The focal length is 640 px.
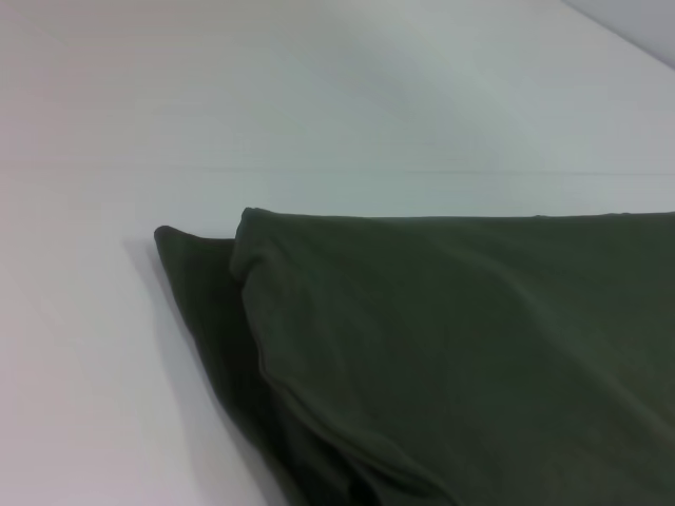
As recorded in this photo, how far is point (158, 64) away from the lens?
0.48 meters

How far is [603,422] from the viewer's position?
29.9 centimetres

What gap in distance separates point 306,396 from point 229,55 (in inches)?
14.30

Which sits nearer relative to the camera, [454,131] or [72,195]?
[72,195]

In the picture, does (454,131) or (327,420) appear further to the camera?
(454,131)

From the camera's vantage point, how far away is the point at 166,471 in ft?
0.74

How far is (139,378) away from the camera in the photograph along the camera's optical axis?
0.25 metres

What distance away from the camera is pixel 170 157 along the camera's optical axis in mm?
386

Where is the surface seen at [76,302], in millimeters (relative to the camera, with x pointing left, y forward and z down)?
(108, 275, 19)

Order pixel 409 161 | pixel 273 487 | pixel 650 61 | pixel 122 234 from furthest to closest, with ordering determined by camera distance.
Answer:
pixel 650 61
pixel 409 161
pixel 122 234
pixel 273 487

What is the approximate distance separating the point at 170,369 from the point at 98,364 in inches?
1.07

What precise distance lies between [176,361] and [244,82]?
29.8 centimetres

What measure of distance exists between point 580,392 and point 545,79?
51.3cm

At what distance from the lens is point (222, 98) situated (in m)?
0.47

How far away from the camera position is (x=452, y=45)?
0.74 m

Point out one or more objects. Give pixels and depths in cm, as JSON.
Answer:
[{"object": "shirt", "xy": [475, 349], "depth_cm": 31.9}]

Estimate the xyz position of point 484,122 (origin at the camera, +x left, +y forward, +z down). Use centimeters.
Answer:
(-13.8, 57.8, -12.0)

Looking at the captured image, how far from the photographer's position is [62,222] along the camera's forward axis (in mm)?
312
